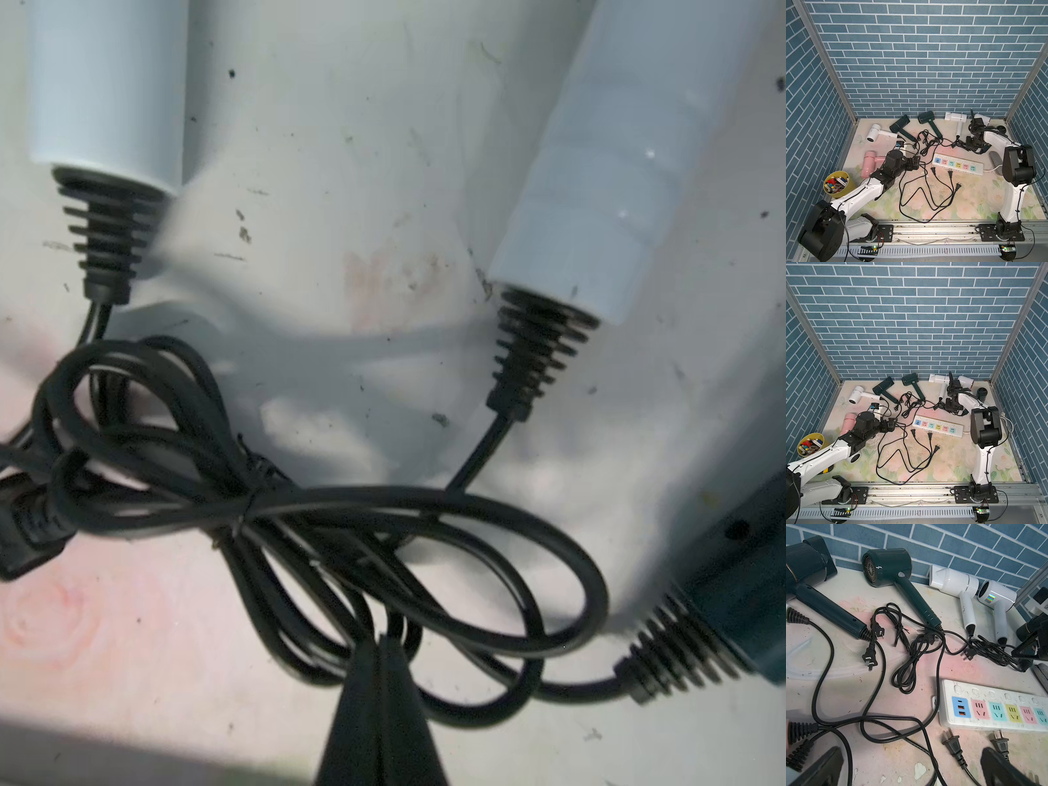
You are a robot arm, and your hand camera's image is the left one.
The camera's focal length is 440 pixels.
[request] In the left-right direction, how far is the plug located at (11,530) from the fingers, in cm? Return JSON. Use signs: + is right.
[reply] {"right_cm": -10.0}
[request] Advance the TCP 5 centimeters along its approach direction: would it remain short of the plug located at (11,530)? Return JSON.
[reply] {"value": false}
